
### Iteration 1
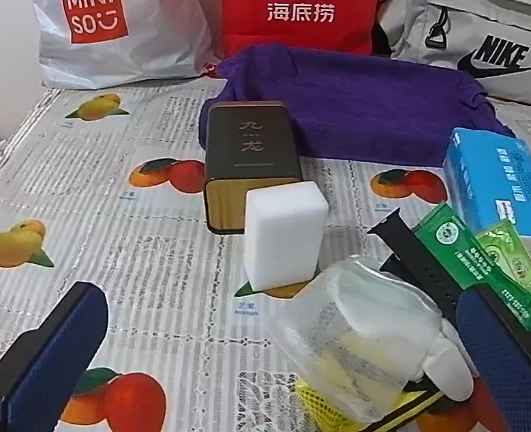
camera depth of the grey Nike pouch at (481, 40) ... 516 mm
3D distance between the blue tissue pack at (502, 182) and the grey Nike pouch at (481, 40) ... 312 mm
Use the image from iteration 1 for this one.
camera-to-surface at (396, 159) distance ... 436 mm
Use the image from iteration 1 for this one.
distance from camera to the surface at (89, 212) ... 376 mm

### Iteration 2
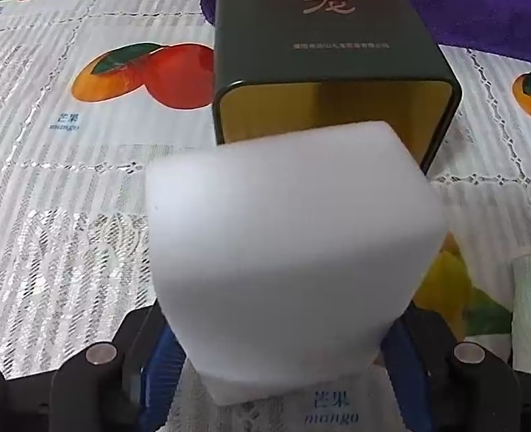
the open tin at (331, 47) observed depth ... 120 mm

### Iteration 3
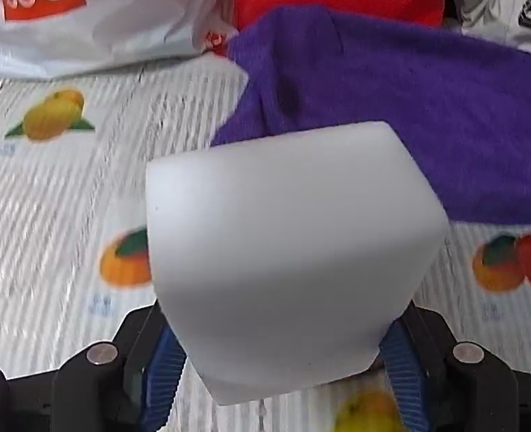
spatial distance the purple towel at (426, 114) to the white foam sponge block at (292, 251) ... 322 mm
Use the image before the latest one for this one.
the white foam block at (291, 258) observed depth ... 67 mm

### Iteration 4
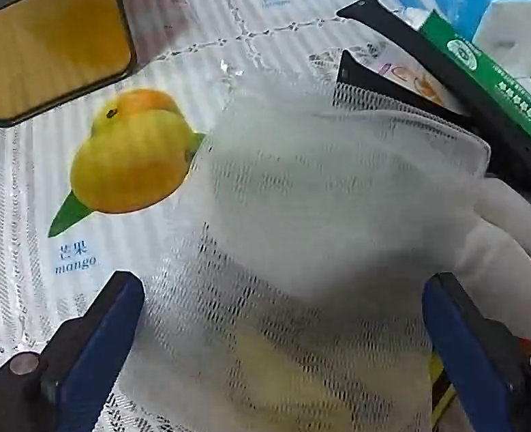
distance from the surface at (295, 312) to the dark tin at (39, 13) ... 145 mm

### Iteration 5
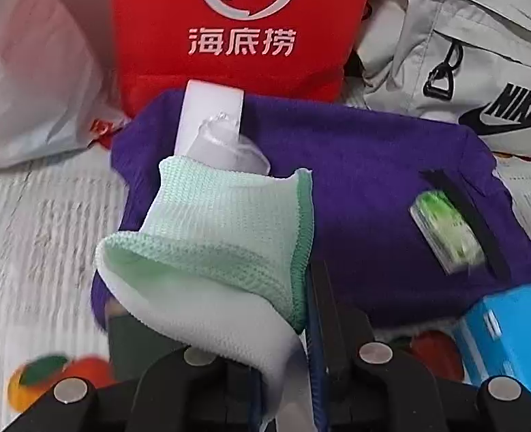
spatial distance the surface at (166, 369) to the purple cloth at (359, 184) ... 329 mm
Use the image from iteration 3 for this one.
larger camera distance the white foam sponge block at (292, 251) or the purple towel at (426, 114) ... the purple towel

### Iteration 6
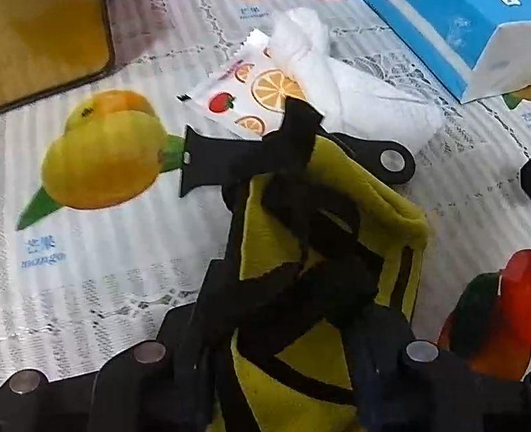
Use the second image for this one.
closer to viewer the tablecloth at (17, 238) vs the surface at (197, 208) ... the surface at (197, 208)
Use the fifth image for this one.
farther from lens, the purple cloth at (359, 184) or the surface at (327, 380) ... the purple cloth at (359, 184)
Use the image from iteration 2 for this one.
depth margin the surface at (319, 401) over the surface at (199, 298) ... 56 mm
